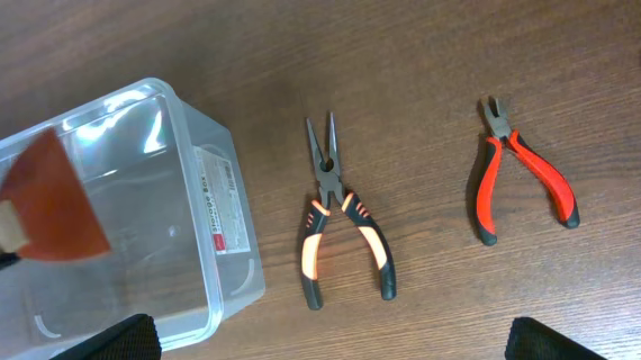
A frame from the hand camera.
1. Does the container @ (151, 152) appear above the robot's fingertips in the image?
Yes.
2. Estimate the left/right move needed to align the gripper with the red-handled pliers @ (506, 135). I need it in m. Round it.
Right 0.13 metres.
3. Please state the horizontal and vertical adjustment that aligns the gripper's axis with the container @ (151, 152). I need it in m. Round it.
Left 0.18 metres / down 0.04 metres.
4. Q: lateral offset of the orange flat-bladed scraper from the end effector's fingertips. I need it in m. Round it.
Left 0.21 metres.
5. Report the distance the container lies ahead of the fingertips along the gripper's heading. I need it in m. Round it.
~0.28 metres.
